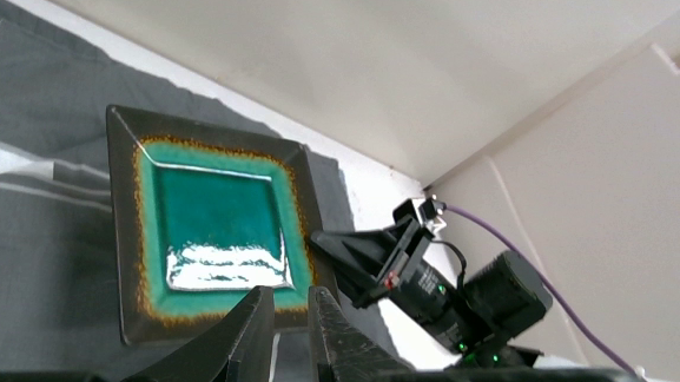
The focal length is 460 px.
Give the straight-line distance between the grey cloth at (28, 284) and the tool tip. In m, please. Around 0.309 meters.
